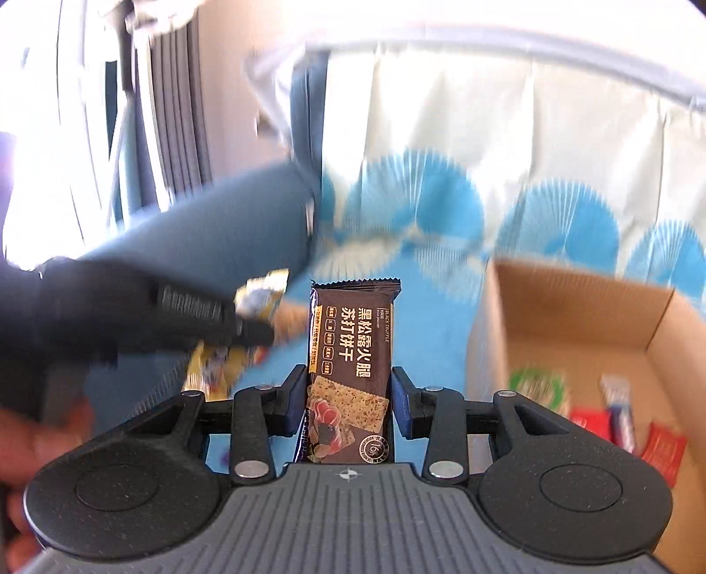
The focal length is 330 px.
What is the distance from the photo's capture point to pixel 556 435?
0.199ft

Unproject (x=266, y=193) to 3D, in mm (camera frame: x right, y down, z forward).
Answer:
(-140, -173, 527)

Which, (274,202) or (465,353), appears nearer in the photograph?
(465,353)

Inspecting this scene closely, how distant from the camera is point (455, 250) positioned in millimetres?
592

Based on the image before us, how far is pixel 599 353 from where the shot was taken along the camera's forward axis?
34.2cm

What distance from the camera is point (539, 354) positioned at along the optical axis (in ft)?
1.172

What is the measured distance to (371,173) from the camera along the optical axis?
1.920ft

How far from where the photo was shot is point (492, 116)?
505 millimetres

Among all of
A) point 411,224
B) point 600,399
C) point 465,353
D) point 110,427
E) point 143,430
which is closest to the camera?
point 143,430

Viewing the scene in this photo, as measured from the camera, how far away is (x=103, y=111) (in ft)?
1.988

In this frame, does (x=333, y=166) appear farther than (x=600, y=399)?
Yes

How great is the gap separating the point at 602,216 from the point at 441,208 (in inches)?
13.15

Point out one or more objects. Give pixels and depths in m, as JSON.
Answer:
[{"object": "cardboard box", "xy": [583, 300], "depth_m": 0.326}, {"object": "dark brown cracker packet", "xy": [353, 353], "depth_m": 0.140}, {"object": "yellow packet", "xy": [260, 296], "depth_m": 0.203}]

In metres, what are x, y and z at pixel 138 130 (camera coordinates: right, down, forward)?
(-0.519, -0.408, 0.617)

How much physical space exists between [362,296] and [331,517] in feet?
0.389

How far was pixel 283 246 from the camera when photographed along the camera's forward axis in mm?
538

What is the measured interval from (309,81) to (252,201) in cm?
31.1

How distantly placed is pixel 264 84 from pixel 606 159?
0.758m
